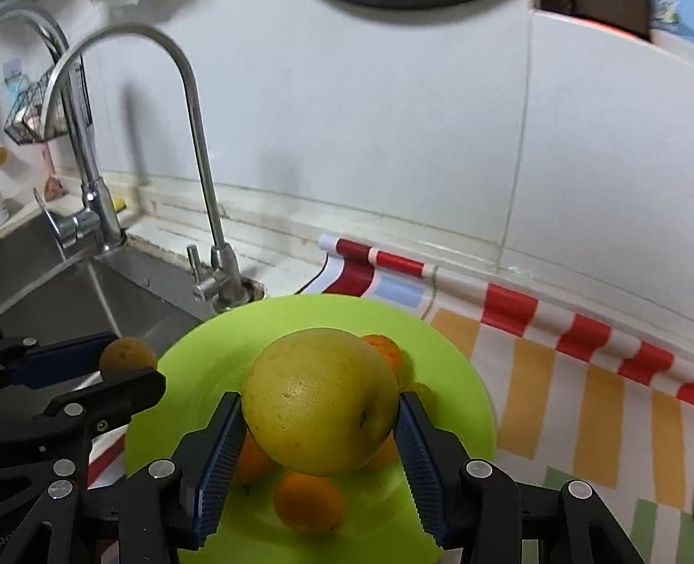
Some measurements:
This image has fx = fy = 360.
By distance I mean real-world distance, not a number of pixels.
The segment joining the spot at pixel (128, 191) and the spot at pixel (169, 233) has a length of 17 centimeters.
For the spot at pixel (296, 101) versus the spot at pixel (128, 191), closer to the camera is the spot at pixel (296, 101).
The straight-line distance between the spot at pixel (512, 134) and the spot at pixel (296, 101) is 19 centimeters.
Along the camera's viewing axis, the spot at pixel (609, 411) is 20 centimeters out.
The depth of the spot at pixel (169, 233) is 44 centimeters.
